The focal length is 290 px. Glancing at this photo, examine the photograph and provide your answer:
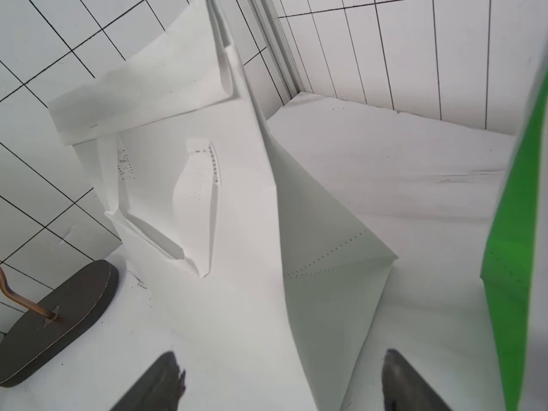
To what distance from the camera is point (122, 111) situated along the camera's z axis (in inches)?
7.43

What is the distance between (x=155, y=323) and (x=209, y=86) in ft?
1.096

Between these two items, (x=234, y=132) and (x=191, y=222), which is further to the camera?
(x=191, y=222)

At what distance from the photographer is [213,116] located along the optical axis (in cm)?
13.2

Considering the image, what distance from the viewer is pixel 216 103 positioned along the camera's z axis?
0.415 feet

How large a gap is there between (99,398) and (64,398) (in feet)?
0.213

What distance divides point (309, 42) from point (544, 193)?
521 mm

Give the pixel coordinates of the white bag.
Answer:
(323, 301)

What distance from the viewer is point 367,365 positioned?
232 millimetres

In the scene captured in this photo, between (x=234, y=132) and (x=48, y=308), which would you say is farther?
(x=48, y=308)

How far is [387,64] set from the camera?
0.413m

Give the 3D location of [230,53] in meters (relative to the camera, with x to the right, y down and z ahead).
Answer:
(-0.017, -0.055, 0.110)

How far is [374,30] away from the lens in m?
0.394

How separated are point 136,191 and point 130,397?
190 millimetres

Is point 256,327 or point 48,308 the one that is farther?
point 48,308

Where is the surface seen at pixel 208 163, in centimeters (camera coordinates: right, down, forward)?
(-3.5, -2.1, 15.2)

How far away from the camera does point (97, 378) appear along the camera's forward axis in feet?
1.164

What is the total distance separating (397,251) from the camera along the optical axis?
0.926ft
